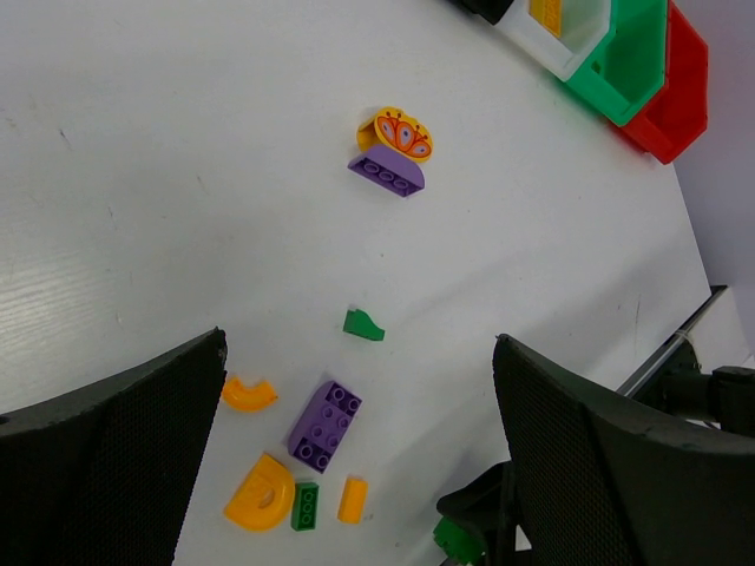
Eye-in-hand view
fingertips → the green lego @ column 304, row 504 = 9.9 in
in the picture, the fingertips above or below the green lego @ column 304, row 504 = above
